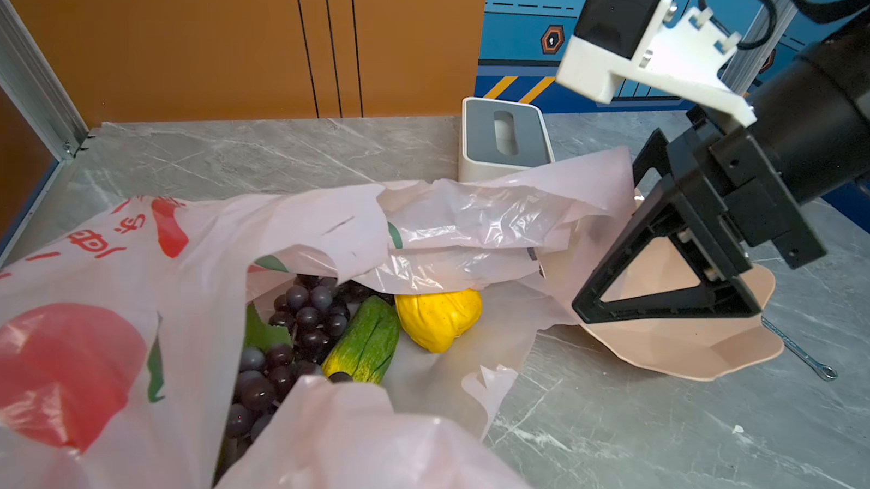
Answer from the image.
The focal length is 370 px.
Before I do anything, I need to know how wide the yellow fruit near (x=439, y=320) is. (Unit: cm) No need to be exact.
7 cm
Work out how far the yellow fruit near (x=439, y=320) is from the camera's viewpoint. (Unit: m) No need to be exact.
0.30 m
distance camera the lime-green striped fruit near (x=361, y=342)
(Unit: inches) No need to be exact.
11 in
